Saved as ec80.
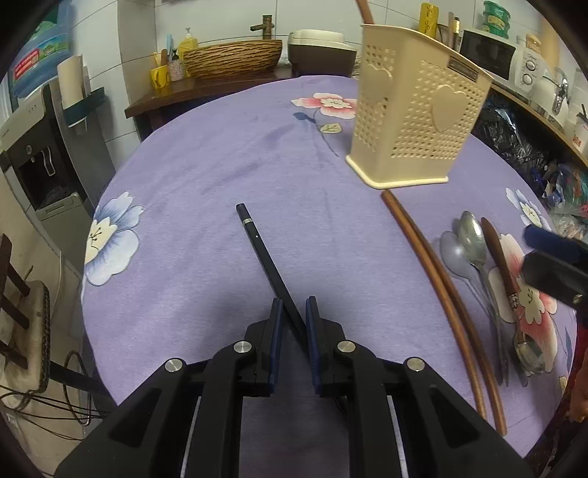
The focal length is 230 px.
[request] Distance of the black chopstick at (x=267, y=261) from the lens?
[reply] Roughly 0.147 m.
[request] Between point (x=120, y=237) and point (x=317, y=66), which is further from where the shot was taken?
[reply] Point (x=317, y=66).
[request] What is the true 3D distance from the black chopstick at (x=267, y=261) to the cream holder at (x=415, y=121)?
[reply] Roughly 0.168 m.
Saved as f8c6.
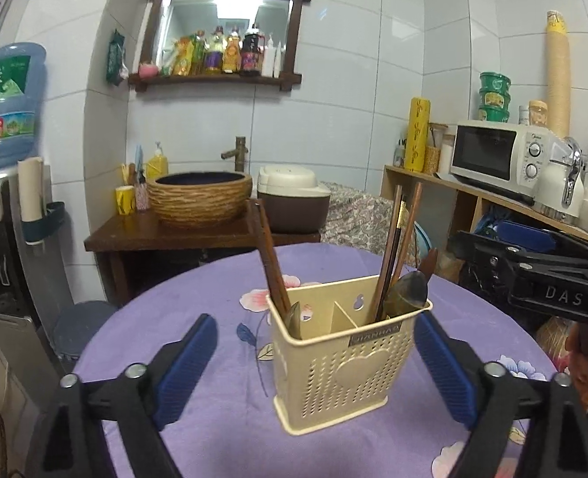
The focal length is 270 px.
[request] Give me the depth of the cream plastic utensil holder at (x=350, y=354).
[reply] Roughly 0.207 m.
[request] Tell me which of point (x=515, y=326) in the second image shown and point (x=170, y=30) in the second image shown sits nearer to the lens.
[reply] Point (x=515, y=326) in the second image shown.
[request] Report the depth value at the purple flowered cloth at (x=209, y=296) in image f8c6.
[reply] Roughly 0.477 m.
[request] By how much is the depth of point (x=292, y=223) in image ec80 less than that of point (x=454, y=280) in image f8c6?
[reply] 0.852 m.
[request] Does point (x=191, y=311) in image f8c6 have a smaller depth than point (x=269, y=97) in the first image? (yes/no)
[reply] No.
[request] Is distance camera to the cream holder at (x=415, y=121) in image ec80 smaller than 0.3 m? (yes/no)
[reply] Yes.
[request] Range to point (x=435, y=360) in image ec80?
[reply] Roughly 0.109 m.
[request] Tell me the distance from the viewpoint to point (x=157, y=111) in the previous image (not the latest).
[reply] Roughly 0.571 m.
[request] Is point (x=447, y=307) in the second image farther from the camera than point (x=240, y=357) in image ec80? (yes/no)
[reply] Yes.
